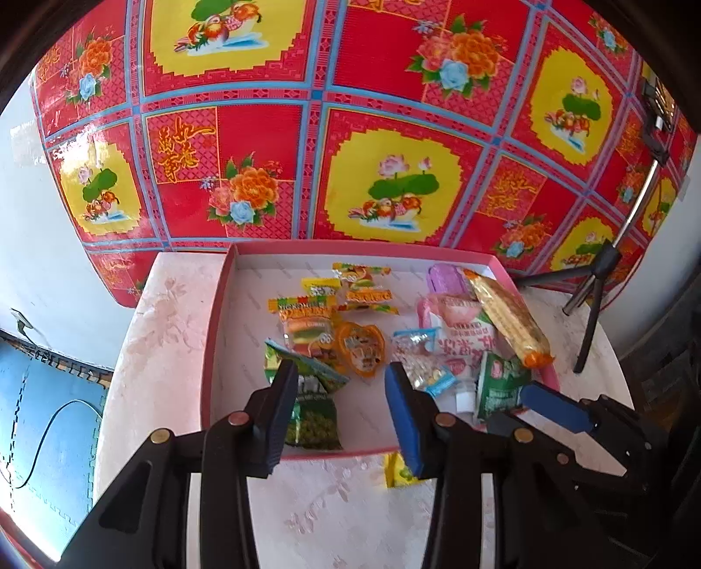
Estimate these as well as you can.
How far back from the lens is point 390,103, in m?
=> 0.149 m
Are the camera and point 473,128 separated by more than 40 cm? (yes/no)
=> no
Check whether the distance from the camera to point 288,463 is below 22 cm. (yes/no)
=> yes
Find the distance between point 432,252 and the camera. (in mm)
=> 255 mm
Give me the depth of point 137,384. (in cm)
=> 15.0 cm
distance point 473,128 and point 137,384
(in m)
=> 0.320 m
